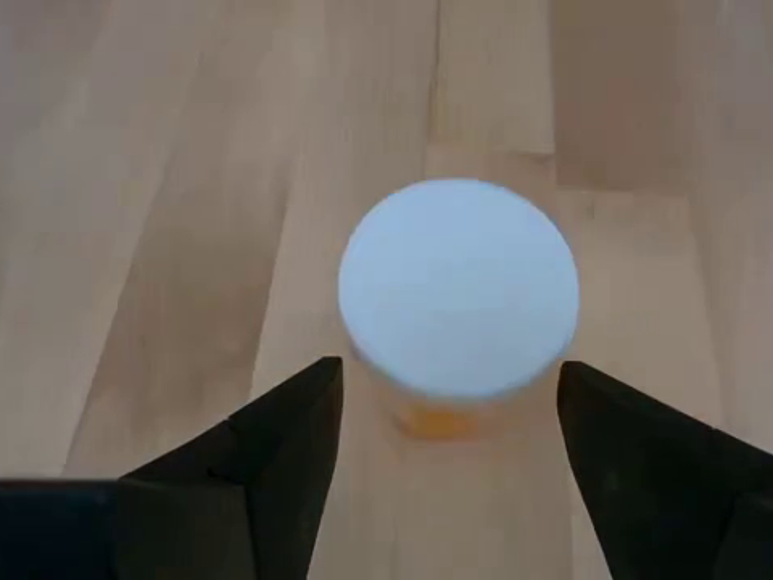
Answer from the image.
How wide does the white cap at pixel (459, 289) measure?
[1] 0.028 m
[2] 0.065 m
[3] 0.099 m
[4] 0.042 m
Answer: 4
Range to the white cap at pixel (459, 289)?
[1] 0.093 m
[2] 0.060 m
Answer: 1
